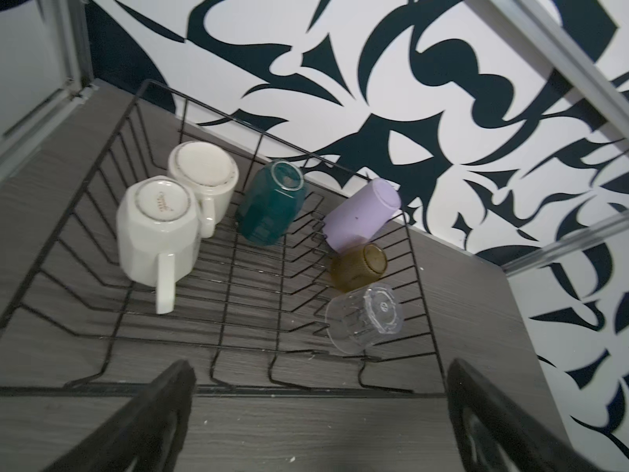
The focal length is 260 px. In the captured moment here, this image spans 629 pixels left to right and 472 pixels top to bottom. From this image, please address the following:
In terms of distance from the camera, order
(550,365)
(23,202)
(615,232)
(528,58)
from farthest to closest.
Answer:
(550,365) > (615,232) > (528,58) > (23,202)

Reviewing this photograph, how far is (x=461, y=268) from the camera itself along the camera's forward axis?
73.4 centimetres

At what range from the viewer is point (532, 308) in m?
0.836

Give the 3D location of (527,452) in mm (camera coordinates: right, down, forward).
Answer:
(48, 46, 61)

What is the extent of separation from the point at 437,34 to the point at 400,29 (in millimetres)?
58

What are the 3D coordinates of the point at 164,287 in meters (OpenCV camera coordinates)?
(-0.147, 0.047, 0.260)

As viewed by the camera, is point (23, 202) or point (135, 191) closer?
point (135, 191)

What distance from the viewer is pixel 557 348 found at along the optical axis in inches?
29.63

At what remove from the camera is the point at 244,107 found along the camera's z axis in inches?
19.43

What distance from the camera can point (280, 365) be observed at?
36.6cm

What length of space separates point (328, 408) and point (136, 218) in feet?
1.084

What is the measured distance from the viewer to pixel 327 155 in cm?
57.4

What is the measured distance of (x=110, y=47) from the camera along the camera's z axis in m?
0.420

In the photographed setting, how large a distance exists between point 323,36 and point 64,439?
0.545 m

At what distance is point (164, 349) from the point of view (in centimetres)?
30.6

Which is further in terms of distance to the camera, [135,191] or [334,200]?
[334,200]

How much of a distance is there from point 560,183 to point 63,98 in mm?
1027

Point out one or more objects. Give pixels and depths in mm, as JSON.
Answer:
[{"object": "white mug", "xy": [157, 233], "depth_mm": 235}, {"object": "cream mug", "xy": [202, 176], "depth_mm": 313}, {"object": "teal mug", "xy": [270, 203], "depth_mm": 343}]
